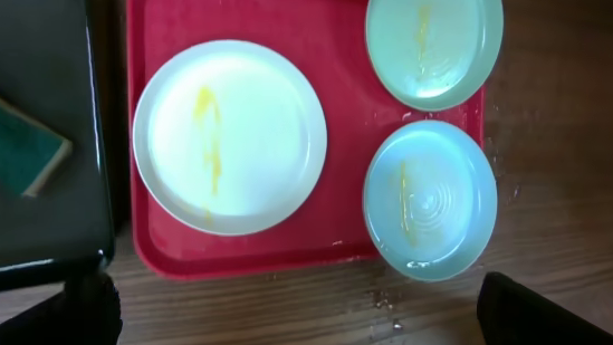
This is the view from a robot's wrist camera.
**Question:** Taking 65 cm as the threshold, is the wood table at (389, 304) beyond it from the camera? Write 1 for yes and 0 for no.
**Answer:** 0

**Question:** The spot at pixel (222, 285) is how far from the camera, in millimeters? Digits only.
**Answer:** 372

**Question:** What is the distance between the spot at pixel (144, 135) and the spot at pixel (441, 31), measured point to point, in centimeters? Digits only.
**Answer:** 35.1

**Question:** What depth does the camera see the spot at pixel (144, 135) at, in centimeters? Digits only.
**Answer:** 32.4

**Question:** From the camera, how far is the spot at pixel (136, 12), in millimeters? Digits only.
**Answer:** 313

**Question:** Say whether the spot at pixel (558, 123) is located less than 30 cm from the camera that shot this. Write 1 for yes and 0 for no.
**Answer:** 0

